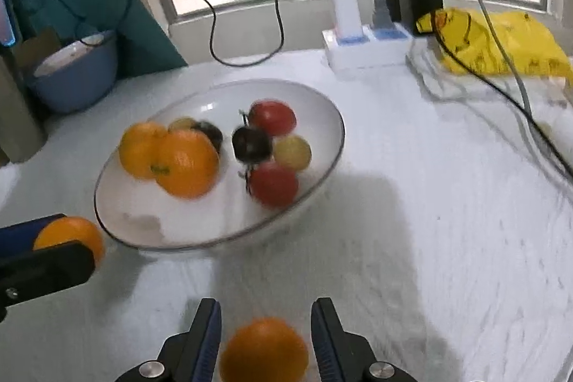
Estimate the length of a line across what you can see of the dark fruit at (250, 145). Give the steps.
Physical size ≈ 2.6 cm
Opposite edges: (232, 145), (272, 145)
Size in pixels = 272 - 232 = 40 px
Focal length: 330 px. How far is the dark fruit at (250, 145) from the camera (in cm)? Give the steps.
Distance from the camera = focal length × physical size / size in pixels = 330 × 2.6 / 40 = 21.4 cm
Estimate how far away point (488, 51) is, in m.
0.20
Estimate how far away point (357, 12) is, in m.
0.28
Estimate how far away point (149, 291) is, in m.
0.18
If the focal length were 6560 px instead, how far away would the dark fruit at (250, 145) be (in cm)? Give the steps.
Distance from the camera = focal length × physical size / size in pixels = 6560 × 2.6 / 40 = 426.4 cm
